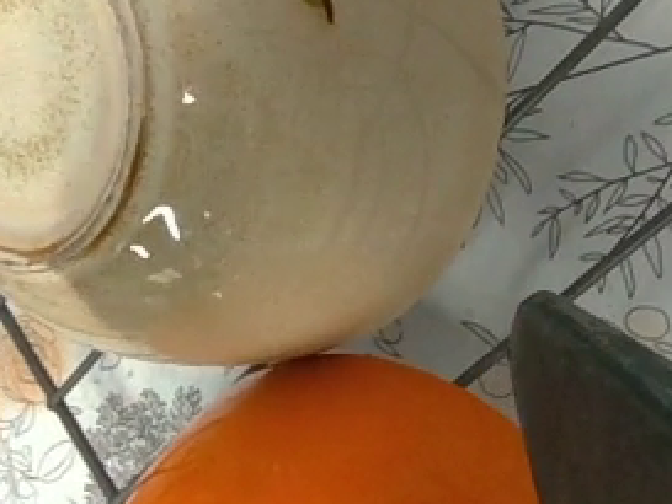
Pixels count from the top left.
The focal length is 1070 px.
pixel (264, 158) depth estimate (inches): 6.2
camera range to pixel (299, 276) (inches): 6.8
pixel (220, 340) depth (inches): 7.2
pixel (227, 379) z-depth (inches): 10.5
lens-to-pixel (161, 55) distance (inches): 5.9
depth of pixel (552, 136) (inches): 8.4
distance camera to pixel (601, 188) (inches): 8.2
